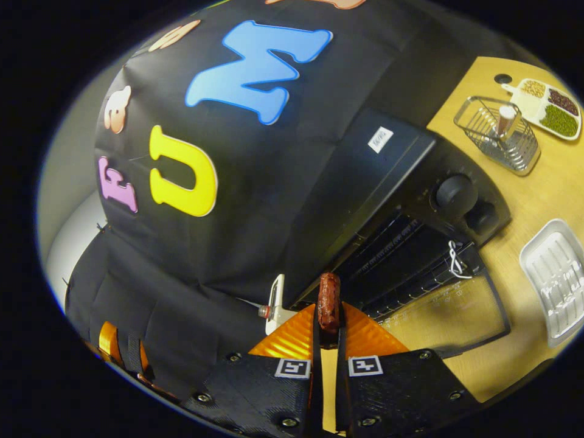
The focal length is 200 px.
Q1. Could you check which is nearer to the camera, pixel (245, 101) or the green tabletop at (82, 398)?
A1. not visible

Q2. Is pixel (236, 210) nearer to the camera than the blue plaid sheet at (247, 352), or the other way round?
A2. no blue plaid sheet in view

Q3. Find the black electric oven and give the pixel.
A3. (415, 201)

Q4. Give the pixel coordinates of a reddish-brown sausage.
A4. (328, 301)

